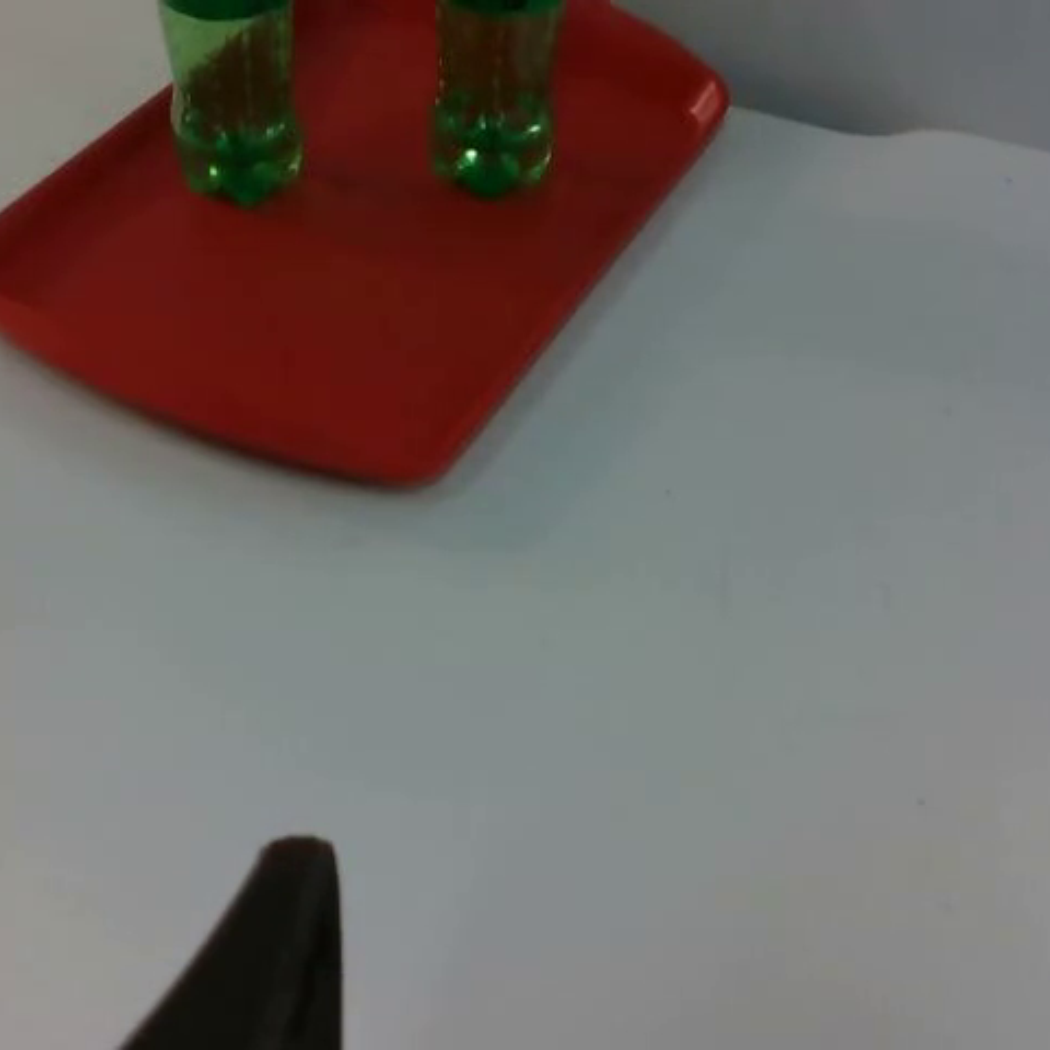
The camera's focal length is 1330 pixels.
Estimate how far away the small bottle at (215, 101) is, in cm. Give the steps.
Physical size ~ 5.5 cm
Edge pixels: (173, 104), (291, 96)
Size in pixels = sqrt((291 - 173)**2 + (104 - 96)**2) = 118 px
Distance = focal length * physical size / size in pixels = 1330 * 5.5 / 118 = 62.0 cm
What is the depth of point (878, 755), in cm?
45.4
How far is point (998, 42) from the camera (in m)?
0.663
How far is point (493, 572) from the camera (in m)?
0.505
